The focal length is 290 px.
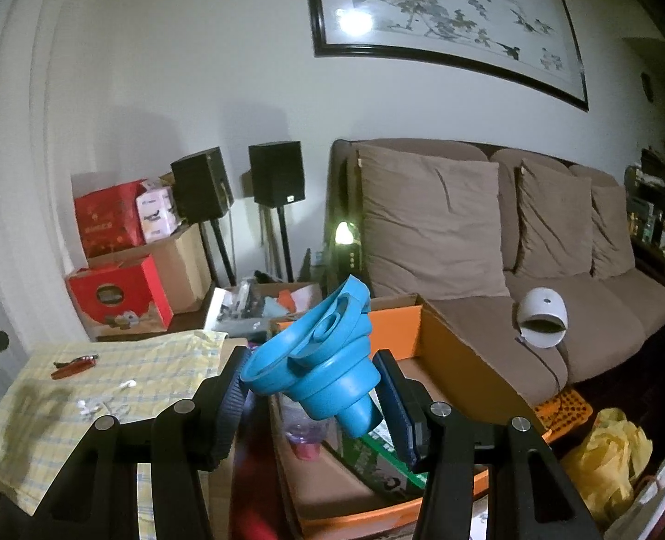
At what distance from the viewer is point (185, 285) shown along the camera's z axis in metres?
0.83

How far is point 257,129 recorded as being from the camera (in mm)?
1016

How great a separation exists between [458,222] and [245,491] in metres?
0.93

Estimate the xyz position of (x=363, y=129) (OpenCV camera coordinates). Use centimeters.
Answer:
(13.2, -57.4, 105.5)

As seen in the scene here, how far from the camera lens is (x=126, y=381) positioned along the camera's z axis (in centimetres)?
35.3

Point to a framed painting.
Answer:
(449,23)

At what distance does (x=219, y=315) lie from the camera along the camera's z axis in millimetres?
768

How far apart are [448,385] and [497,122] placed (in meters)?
1.27

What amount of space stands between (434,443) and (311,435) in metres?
0.25

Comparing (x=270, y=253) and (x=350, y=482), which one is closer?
(x=350, y=482)

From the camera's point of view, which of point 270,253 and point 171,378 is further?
point 270,253

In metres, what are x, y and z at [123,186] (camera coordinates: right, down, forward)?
(-0.627, -0.263, 0.663)

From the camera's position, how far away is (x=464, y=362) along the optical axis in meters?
0.34

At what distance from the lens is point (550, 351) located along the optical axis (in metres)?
0.61

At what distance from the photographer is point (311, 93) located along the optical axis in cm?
97.7

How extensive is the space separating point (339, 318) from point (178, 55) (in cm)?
133.4

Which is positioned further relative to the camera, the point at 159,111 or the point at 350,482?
the point at 159,111

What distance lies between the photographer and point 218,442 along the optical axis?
0.06 metres
